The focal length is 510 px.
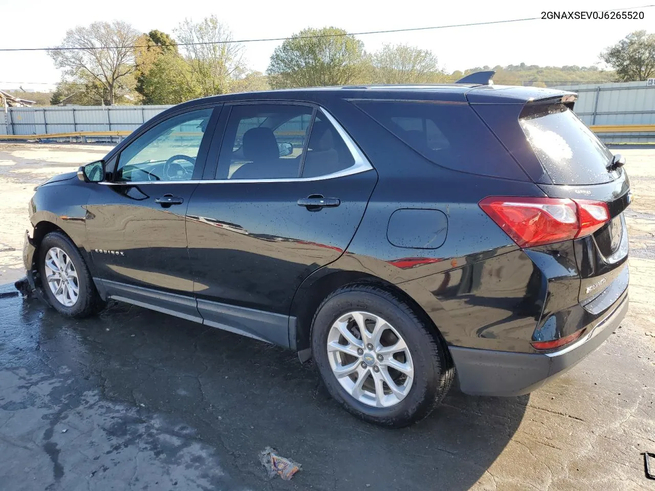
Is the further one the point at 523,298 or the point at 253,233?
the point at 253,233

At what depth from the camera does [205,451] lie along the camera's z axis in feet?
8.91

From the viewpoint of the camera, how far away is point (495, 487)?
2.45m

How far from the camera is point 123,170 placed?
4004mm

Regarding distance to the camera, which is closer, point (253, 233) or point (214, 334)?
point (253, 233)

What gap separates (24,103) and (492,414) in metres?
83.4

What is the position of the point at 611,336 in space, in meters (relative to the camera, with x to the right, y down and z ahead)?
(2.27, 0.73, 4.05)

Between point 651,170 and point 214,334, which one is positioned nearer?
point 214,334

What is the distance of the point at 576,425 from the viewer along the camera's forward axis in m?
2.92

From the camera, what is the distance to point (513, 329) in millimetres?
2381

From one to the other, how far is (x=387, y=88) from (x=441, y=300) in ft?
4.25

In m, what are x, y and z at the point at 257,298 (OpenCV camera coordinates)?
(-0.45, 0.34, 3.23)

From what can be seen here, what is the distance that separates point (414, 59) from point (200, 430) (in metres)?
39.9

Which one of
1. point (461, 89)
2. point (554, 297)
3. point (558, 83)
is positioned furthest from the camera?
point (558, 83)

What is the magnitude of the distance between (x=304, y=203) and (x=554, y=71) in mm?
86738

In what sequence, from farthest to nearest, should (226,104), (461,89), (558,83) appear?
(558,83) → (226,104) → (461,89)

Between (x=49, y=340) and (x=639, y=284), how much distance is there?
556 cm

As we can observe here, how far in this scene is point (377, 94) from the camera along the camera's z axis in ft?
9.48

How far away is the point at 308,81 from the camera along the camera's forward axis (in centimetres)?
3903

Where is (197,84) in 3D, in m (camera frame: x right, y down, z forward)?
(-10.96, -13.60, 43.00)

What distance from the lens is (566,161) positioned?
255cm

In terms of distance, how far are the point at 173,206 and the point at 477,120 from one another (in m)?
2.09

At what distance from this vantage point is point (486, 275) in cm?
238
